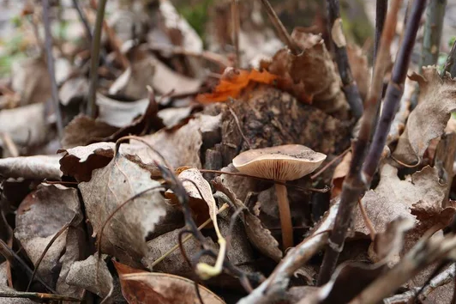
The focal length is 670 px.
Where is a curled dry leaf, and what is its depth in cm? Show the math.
Location: (130, 215)
Opposite edges: (113, 158), (133, 261)
Size in the image = sqrt((133 - 113)^2 + (261 - 158)^2) = 105 px
Actual size: about 4.9 cm
Distance = focal length * actual size / size in the image = 670 * 4.9 / 105 = 31.3 cm
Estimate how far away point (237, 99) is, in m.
0.411
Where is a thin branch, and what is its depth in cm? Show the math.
Location: (47, 248)
Opposite edges: (27, 290), (75, 214)
Size in the image = sqrt((75 - 27)^2 + (290 - 214)^2) = 90 px
Actual size: about 4.6 cm
Distance = focal length * actual size / size in the image = 670 * 4.6 / 90 = 34.2 cm
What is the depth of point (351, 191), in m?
0.278
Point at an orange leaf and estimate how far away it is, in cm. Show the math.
Location: (236, 85)
Opposite edges: (197, 100), (275, 75)
Size in the image = sqrt((275 - 197)^2 + (100 - 75)^2) = 82 px
Actual size: about 5.0 cm
Distance = focal length * actual size / size in the image = 670 * 5.0 / 82 = 40.9 cm
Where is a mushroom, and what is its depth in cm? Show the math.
Location: (280, 172)
Opposite edges: (274, 147), (292, 246)
Size in the image = sqrt((292 - 274)^2 + (246 - 147)^2) = 101 px
Actual size: about 5.0 cm
Distance = focal length * actual size / size in the image = 670 * 5.0 / 101 = 33.2 cm
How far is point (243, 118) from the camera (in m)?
0.396
